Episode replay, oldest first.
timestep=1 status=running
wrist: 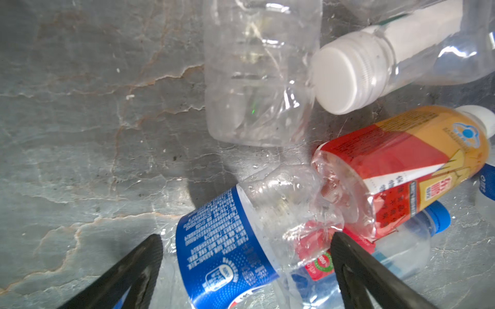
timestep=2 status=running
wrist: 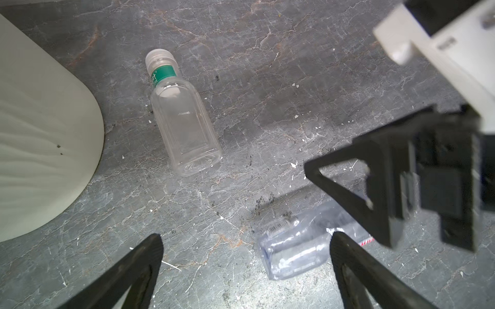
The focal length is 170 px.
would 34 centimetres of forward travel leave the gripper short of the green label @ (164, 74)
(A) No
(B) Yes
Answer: A
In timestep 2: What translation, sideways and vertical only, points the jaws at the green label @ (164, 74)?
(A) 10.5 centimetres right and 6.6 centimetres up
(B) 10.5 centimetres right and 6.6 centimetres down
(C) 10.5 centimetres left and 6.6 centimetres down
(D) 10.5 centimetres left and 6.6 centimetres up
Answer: D
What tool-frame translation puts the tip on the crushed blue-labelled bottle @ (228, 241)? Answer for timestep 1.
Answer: 0.9 centimetres left, 1.2 centimetres up and 0.6 centimetres back
